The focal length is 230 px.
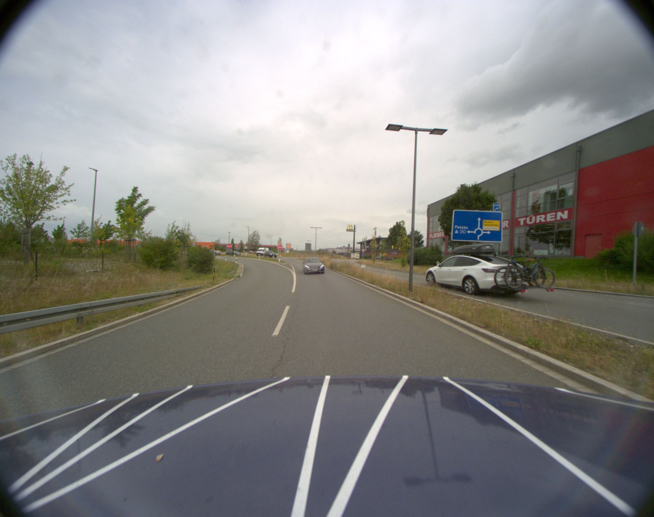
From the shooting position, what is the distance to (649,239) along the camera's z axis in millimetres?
12500

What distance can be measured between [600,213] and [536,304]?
67.0ft

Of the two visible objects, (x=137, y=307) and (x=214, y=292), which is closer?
(x=137, y=307)

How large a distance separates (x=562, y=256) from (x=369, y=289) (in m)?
23.7

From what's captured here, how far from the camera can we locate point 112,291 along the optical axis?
31.9 feet

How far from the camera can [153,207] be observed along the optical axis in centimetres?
2186

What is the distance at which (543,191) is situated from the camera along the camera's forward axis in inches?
982

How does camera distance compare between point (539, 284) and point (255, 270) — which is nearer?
point (539, 284)

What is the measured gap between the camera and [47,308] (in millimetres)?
7046

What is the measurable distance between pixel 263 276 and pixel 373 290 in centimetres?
1228

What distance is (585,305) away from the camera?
764 cm

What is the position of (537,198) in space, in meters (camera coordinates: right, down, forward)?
(23.25, -6.92, 25.51)

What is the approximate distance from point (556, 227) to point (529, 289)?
23.6m

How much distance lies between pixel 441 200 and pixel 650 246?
32.7 m

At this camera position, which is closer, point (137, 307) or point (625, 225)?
point (137, 307)

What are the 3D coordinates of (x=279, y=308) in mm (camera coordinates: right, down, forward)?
(-1636, 1592, 7733)

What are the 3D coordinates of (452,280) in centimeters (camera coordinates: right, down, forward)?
(548, 87, 1018)

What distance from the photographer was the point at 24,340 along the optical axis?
16.1ft

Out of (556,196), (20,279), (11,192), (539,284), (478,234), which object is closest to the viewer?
(539,284)

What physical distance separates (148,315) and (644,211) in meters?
30.8

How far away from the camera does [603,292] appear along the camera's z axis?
9443mm

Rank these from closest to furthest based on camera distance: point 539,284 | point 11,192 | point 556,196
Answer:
point 539,284 < point 11,192 < point 556,196

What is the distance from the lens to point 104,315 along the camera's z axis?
584 cm
